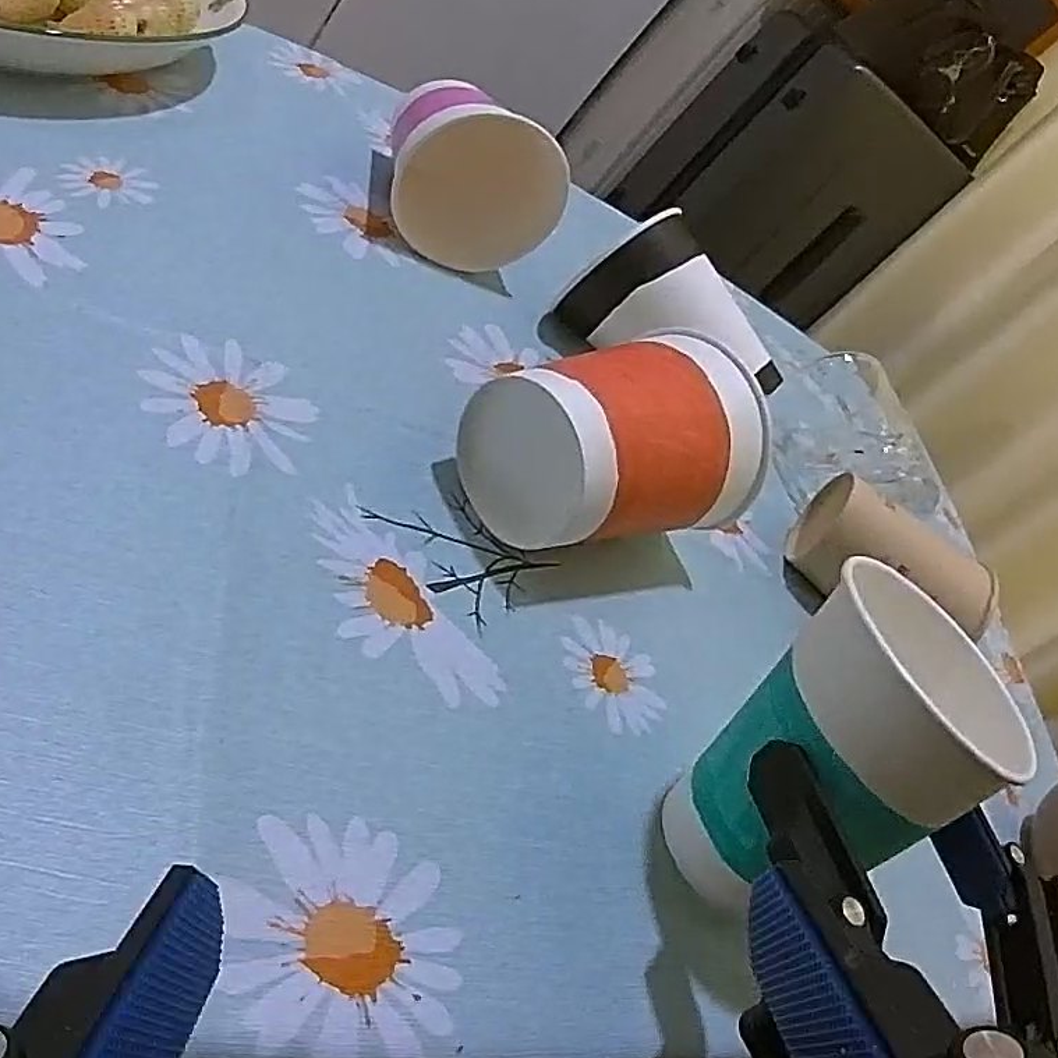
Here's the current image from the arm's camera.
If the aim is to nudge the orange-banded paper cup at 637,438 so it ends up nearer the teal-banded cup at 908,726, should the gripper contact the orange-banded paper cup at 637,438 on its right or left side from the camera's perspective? left
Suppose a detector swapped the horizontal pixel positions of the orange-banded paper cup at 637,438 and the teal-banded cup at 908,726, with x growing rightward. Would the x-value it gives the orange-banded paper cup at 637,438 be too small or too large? too large
